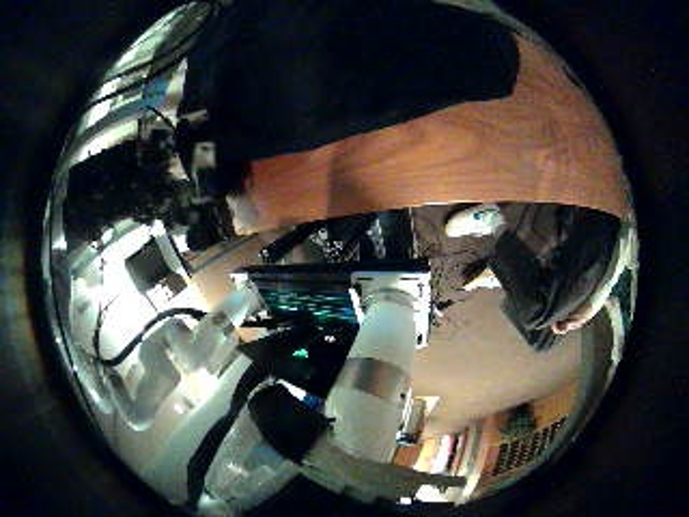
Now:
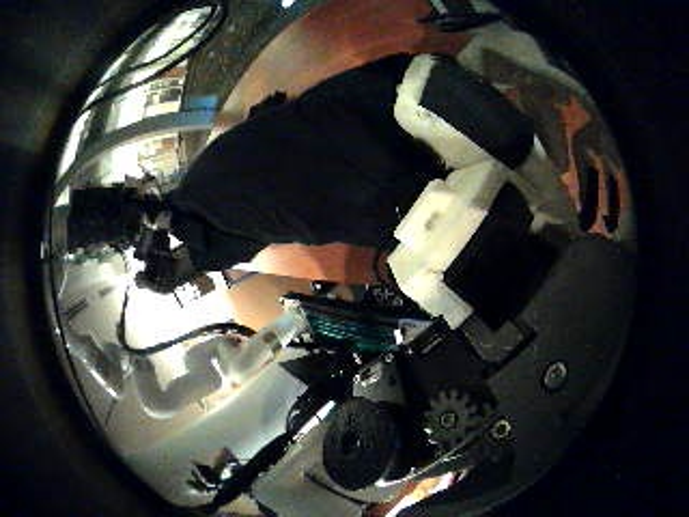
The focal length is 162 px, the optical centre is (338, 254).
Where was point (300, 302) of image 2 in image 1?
[250, 275]
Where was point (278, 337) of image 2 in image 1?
[229, 317]
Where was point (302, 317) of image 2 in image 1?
[254, 292]
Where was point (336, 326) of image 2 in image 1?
[290, 296]
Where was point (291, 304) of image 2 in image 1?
[241, 279]
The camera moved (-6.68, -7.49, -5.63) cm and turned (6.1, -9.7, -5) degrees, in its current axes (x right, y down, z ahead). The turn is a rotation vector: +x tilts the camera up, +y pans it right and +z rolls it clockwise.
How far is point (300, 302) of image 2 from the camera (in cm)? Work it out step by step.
Same point in image 1: (250, 275)
Lens distortion: too large to triangulate
Depth ~ 54.2 cm
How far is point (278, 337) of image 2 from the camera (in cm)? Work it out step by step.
Same point in image 1: (229, 317)
Lens distortion: too large to triangulate
Depth ~ 48.3 cm
